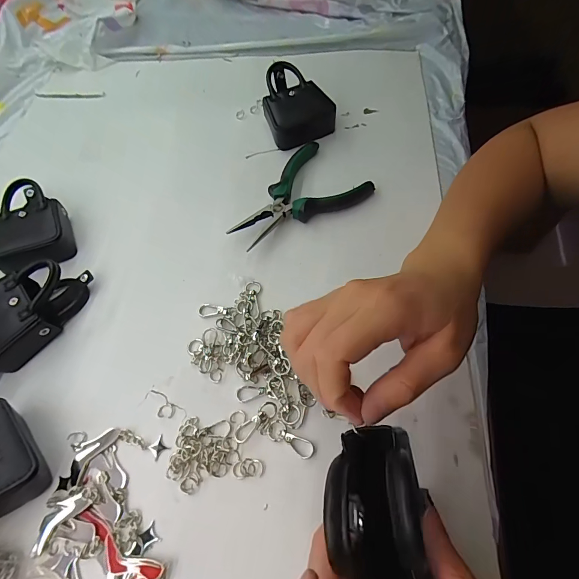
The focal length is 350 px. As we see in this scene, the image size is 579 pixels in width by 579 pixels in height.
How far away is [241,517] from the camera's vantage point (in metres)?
0.253

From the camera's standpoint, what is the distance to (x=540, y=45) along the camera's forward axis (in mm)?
1005

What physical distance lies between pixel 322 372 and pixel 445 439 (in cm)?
15.3

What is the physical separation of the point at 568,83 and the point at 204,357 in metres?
1.547

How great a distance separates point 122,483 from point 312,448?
0.147m

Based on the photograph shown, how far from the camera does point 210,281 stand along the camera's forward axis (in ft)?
1.141

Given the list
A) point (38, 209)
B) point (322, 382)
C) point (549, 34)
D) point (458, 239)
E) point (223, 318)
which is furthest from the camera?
point (549, 34)

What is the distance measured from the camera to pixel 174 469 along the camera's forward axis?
0.265m

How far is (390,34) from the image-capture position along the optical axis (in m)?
0.510

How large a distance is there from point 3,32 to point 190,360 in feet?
2.059

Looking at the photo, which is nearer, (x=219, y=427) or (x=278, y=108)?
(x=219, y=427)

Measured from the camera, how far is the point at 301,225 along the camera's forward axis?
0.368m

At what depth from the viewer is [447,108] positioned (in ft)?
1.402

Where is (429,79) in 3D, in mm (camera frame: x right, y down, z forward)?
(189, -284, 470)

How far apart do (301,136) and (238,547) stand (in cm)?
39.7

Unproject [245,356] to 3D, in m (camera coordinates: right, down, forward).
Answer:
(-0.038, 0.058, 0.300)

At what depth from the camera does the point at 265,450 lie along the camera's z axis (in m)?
0.270

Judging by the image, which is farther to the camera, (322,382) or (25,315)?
(25,315)

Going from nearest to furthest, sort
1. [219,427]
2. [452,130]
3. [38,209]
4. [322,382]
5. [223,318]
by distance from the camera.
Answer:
[322,382] < [219,427] < [223,318] < [38,209] < [452,130]

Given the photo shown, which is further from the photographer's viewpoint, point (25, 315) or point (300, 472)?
point (25, 315)

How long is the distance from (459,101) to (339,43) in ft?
0.647

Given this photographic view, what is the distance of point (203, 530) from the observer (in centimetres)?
25.1

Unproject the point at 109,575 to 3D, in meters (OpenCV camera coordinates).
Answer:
(-0.122, 0.194, 0.236)
